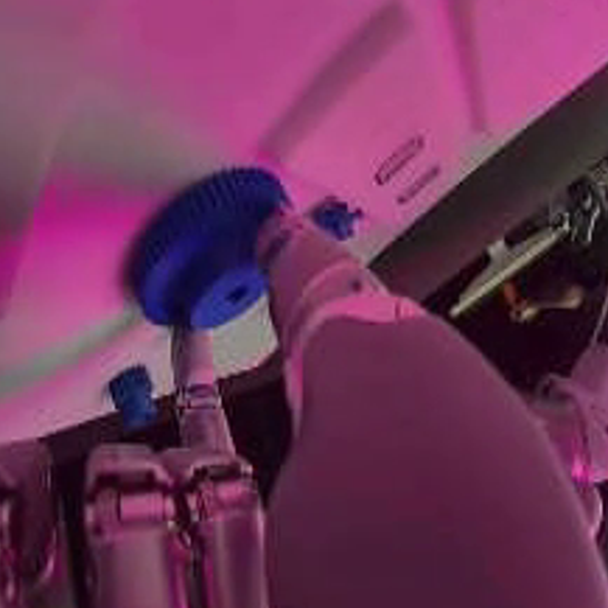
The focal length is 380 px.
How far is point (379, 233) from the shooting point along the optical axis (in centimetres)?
23.9

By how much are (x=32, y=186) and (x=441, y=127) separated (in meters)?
0.144

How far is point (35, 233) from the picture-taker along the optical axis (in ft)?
0.259

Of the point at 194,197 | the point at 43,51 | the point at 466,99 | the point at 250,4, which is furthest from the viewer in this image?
the point at 466,99

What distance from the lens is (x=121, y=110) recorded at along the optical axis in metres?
0.071

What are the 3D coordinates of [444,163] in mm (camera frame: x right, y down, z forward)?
(69, -58, 181)

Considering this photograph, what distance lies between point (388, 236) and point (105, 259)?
7.43 inches

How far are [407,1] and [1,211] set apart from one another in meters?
0.107

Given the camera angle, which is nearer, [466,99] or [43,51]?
[43,51]

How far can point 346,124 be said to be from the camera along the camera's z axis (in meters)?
0.114

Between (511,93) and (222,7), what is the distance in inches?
5.71

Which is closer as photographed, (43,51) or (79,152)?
(43,51)

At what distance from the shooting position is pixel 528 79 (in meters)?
0.151

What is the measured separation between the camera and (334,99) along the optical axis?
103mm

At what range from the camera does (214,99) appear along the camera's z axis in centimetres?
8.6

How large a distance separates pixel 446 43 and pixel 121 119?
0.098 meters

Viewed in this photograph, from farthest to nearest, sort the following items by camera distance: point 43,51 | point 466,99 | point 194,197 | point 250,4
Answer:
1. point 466,99
2. point 194,197
3. point 250,4
4. point 43,51

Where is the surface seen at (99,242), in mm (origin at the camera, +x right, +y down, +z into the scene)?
(-57, -16, 98)

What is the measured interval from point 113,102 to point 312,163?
67mm

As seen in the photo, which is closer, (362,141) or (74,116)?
(74,116)

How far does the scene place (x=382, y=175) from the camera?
0.154 m

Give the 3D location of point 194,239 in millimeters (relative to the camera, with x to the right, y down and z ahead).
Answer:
(-33, -17, 113)

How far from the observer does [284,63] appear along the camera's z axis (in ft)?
0.295
